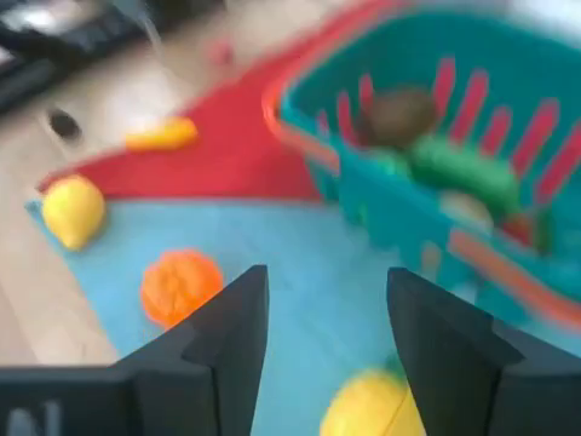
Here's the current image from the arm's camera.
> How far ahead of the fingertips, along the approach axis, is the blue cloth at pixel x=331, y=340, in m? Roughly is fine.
Still 0.11 meters.
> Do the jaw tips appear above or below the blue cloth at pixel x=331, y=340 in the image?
The jaw tips appear above the blue cloth at pixel x=331, y=340 in the image.
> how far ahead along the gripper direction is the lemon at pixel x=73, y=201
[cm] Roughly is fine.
Looks like 19 centimeters.
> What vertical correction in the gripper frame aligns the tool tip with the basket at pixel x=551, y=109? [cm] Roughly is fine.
Move the gripper 3 centimeters up.
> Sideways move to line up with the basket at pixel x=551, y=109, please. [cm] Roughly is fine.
Looks like 16 centimeters to the right.
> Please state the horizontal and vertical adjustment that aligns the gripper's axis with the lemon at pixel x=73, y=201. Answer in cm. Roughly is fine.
Move the gripper 18 centimeters to the left and 4 centimeters down.
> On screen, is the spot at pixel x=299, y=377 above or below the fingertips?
In the image, the spot at pixel x=299, y=377 is below the fingertips.
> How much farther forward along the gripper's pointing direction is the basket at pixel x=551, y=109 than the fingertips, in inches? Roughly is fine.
7 inches forward.
